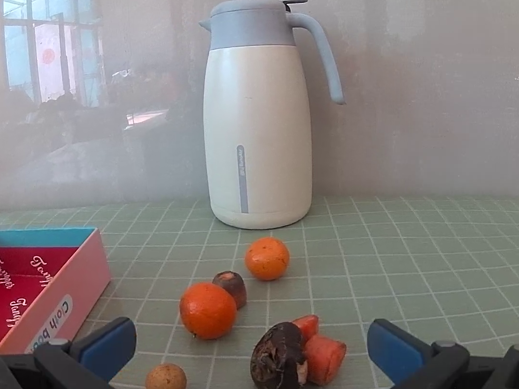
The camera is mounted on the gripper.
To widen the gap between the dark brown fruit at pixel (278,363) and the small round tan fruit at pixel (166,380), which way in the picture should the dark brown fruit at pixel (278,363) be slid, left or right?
right
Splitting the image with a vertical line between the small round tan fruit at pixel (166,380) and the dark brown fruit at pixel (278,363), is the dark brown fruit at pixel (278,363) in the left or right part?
right
